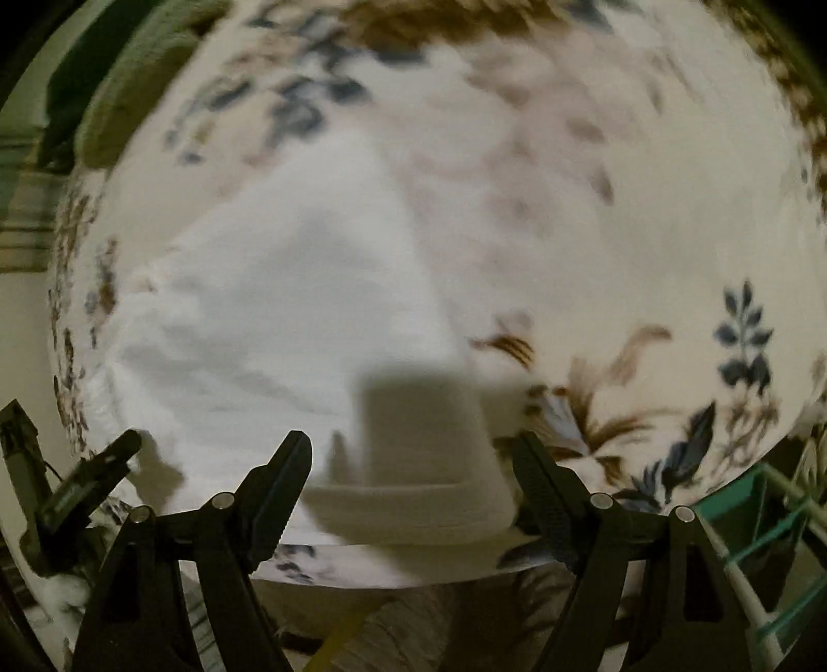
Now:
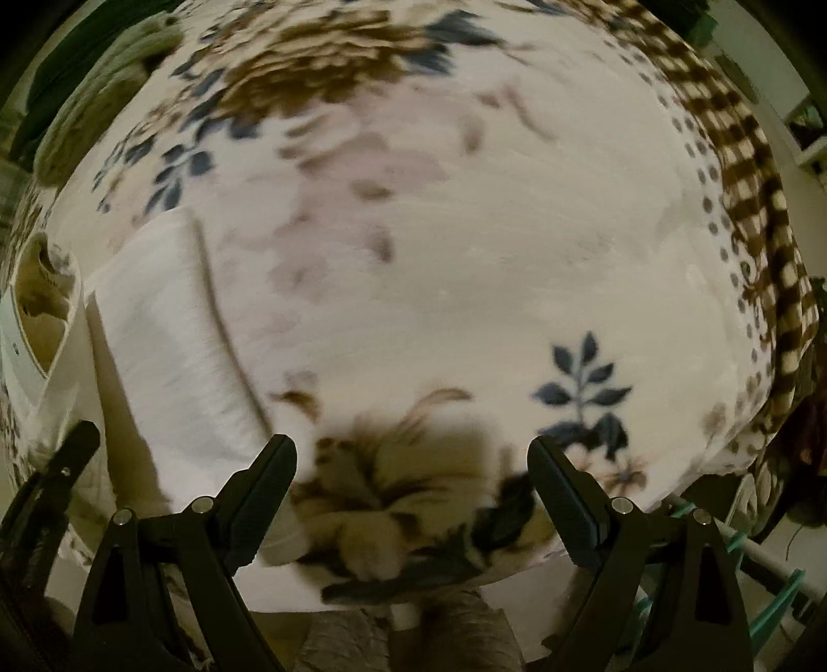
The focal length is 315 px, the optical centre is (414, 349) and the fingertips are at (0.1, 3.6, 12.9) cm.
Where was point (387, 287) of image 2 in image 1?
[609, 227]
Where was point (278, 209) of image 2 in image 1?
[483, 135]
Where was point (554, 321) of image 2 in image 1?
[723, 268]
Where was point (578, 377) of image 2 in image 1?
[741, 319]
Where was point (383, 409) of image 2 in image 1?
[598, 350]
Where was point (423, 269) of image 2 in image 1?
[636, 212]
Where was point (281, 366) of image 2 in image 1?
[493, 307]
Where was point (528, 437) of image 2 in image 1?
[711, 373]
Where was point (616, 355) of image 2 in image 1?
[763, 301]
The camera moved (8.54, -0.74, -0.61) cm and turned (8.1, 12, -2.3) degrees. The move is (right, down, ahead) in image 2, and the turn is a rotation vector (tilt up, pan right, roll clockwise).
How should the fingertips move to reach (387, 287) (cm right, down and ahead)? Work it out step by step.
In image 1: (609, 227)
Lens distortion: too large to triangulate
Depth ≈ 15.9 cm
Right of the camera = (x − centre x) × depth / focal length = (387 − 414) × 15.9 / 315 = -1.4 cm
Down from the camera = (y − centre y) × depth / focal length = (287 − 349) × 15.9 / 315 = -3.1 cm
From the fingertips = (right, down, depth) − fingertips = (-1.4, -3.1, 15.9) − (0.1, 3.6, 12.9) = (-1.5, -6.7, 3.0) cm
Between the fingers? no
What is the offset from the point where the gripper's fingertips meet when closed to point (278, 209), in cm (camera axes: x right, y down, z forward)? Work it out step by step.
In image 1: (483, 135)
Lens distortion: too large to triangulate
Depth ≈ 15.5 cm
Right of the camera ≈ -7.7 cm
Down from the camera ≈ -8.0 cm
From the fingertips = (right, down, depth) − fingertips = (-7.7, -8.0, 15.5) − (0.1, 3.6, 12.9) = (-7.8, -11.6, 2.6) cm
Between the fingers? no
